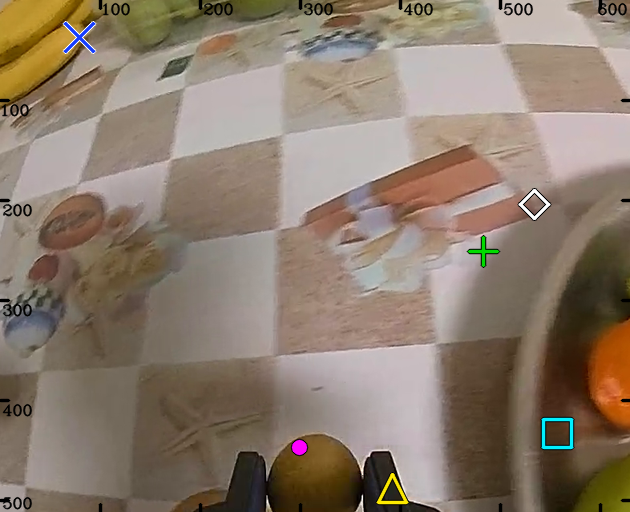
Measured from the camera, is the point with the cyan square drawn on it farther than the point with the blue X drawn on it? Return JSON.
{"result": false}
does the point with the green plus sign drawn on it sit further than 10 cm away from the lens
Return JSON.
{"result": true}
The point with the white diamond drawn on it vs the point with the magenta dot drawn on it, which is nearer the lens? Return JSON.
{"result": "point with the magenta dot drawn on it"}
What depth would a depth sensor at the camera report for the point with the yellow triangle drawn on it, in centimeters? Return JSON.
{"result_cm": 9.6}
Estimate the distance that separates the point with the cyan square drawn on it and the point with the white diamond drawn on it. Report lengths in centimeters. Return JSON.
{"result_cm": 10.5}
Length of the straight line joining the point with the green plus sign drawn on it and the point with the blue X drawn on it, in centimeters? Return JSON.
{"result_cm": 37.6}
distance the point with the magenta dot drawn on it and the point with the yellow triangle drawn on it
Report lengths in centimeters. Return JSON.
{"result_cm": 3.0}
